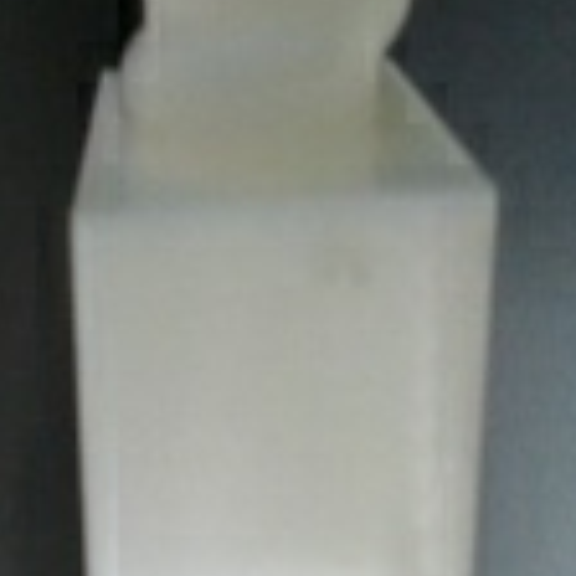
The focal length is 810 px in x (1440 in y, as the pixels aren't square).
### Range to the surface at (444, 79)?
In this image, the depth of the surface at (444, 79) is roughly 0.097 m.

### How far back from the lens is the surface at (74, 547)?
The surface at (74, 547) lies at roughly 0.100 m from the camera.

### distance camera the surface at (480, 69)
The depth at the surface at (480, 69) is 0.097 m.

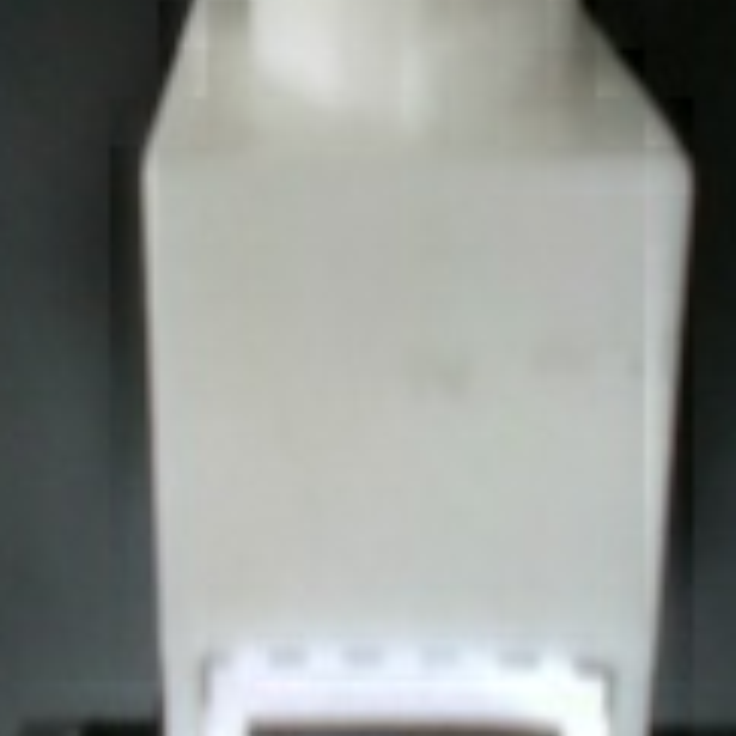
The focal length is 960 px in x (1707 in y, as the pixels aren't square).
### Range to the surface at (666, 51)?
In this image, the depth of the surface at (666, 51) is roughly 0.082 m.

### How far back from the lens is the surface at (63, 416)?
The surface at (63, 416) lies at roughly 0.092 m from the camera.

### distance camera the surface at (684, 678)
The depth at the surface at (684, 678) is 0.095 m.

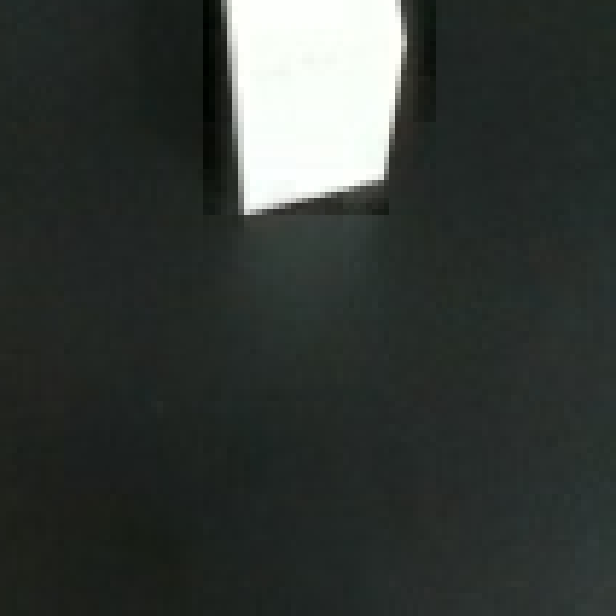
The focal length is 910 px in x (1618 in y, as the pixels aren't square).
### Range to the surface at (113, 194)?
In this image, the depth of the surface at (113, 194) is roughly 0.189 m.

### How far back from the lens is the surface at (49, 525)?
The surface at (49, 525) lies at roughly 0.173 m from the camera.

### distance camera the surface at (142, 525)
The depth at the surface at (142, 525) is 0.174 m.

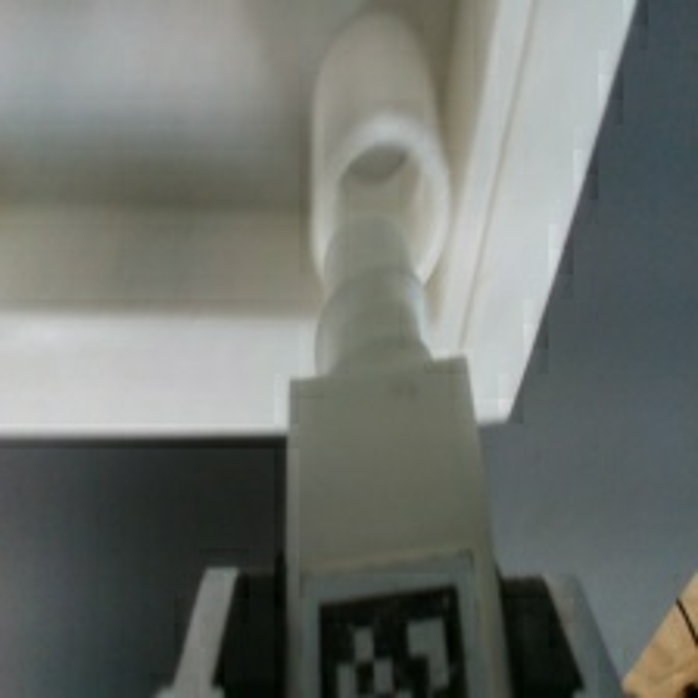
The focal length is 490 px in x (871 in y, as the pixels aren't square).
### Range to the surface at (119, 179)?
In this image, the depth of the surface at (119, 179) is roughly 0.138 m.

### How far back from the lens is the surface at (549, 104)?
The surface at (549, 104) lies at roughly 0.108 m from the camera.

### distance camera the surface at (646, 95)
The depth at the surface at (646, 95) is 0.142 m.

